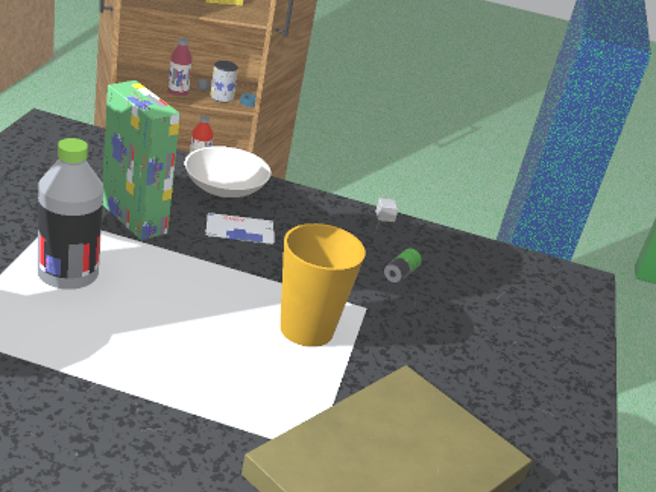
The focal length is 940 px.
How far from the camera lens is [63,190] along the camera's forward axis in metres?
0.959

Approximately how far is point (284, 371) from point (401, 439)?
154 millimetres

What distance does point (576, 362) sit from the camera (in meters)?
1.084

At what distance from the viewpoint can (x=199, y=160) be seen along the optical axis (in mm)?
1280

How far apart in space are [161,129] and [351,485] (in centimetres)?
46.2

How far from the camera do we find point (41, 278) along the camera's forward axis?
1023 millimetres

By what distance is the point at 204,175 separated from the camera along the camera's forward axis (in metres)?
1.275

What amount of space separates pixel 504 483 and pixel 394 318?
272 mm

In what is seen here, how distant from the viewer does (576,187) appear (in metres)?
1.930

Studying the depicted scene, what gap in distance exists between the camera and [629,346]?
2.693m

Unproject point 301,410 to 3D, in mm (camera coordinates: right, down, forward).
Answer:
(-26, 163, 930)

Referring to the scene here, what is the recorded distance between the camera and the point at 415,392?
0.945m

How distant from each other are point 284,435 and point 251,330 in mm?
186

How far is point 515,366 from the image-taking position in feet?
3.464

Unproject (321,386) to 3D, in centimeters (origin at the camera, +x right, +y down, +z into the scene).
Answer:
(-0.7, 14.4, 96.6)

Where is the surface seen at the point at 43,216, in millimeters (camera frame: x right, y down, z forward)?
(-301, -31, 979)
